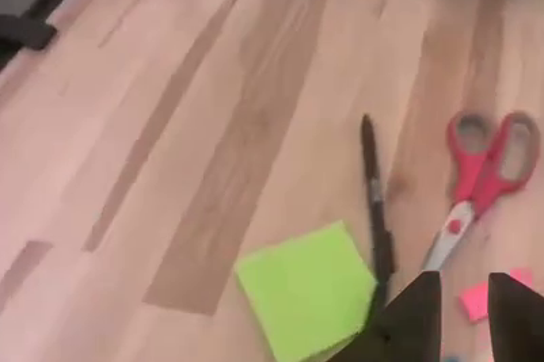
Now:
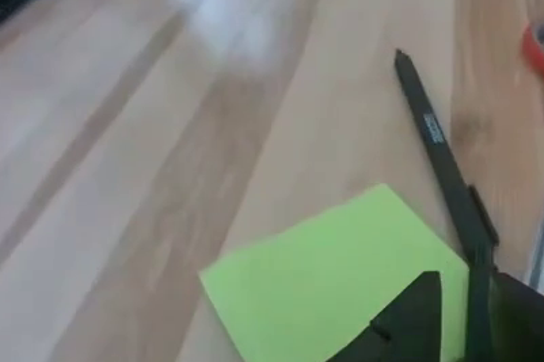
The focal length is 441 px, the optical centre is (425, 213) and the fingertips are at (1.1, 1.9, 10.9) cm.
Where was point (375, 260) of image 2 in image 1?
[328, 273]
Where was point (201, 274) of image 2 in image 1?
[235, 265]
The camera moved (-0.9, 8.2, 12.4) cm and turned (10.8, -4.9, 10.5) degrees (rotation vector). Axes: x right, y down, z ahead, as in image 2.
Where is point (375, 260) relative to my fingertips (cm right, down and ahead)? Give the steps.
Same point in image 1: (328, 273)
Lens distortion: small
Without the rotation = (328, 273) rotated by (-10.8, 4.9, -10.5) degrees = (384, 373)
Parallax in y = 373 - 260 = 113 px
Pixels from centre = 373 - 213 = 160 px
Depth = (focal length × move down - pixels from centre × move ahead) / parallax = (441 × 8.2 - 160 × 12.4) / 113 = (3616.2 - 1984) / 113 = 1632.2 / 113 = 14.4 cm
Right of the camera = (x - centre x) × depth / focal length = (375 - 425) × 14.4 / 441 = -1.6 cm
Down from the camera = (y - centre y) × depth / focal length = (260 - 213) × 14.4 / 441 = 1.5 cm
From the fingertips = (right, down, depth) - fingertips = (-1.6, 1.5, 14.4) - (1.1, 1.9, 10.9) = (-2.7, -0.4, 3.5) cm
Between the fingers? no
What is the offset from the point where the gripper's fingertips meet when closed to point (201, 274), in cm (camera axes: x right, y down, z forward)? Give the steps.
Same point in image 1: (235, 265)
Lens distortion: small
Without the rotation = (235, 265) rotated by (-10.8, 4.9, -10.5) degrees = (291, 380)
Parallax in y = 380 - 274 = 106 px
Pixels from centre = 380 - 213 = 167 px
Depth = (focal length × move down - pixels from centre × move ahead) / parallax = (441 × 8.2 - 167 × 12.4) / 106 = (3616.2 - 2070.8) / 106 = 1545.4 / 106 = 14.6 cm
Right of the camera = (x - centre x) × depth / focal length = (201 - 425) × 14.6 / 441 = -7.4 cm
Down from the camera = (y - centre y) × depth / focal length = (274 - 213) × 14.6 / 441 = 2.0 cm
From the fingertips = (right, down, depth) - fingertips = (-7.4, 2.0, 14.6) - (1.1, 1.9, 10.9) = (-8.5, 0.1, 3.7) cm
Between the fingers? no
